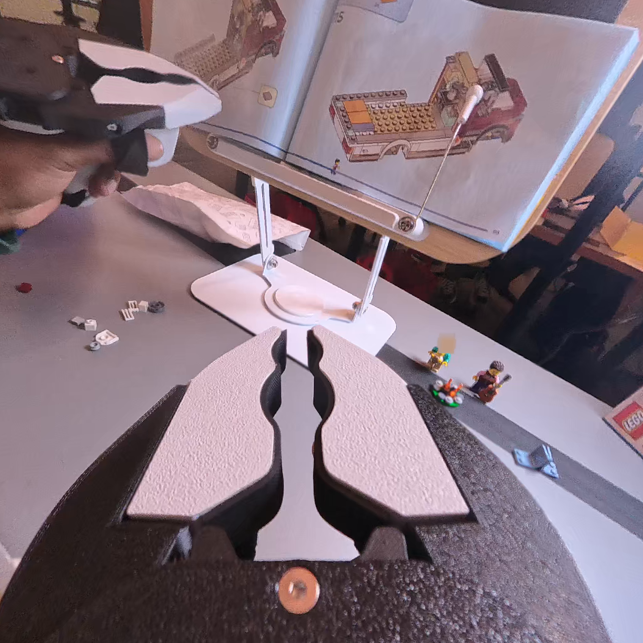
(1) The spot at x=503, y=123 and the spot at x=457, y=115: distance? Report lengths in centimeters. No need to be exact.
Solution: 3 cm
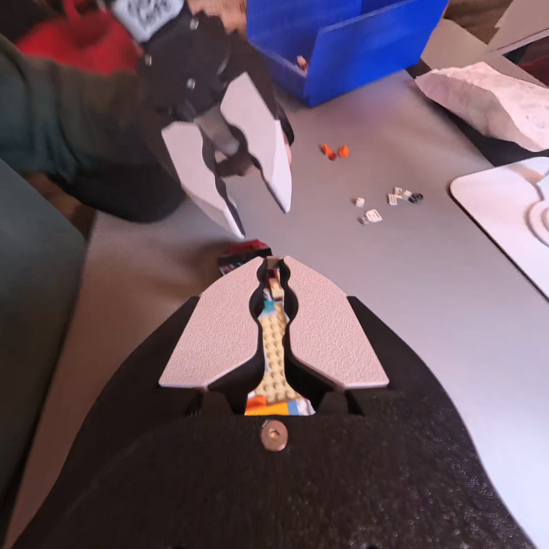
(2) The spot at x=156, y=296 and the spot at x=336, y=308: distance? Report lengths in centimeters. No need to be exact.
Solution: 23 cm
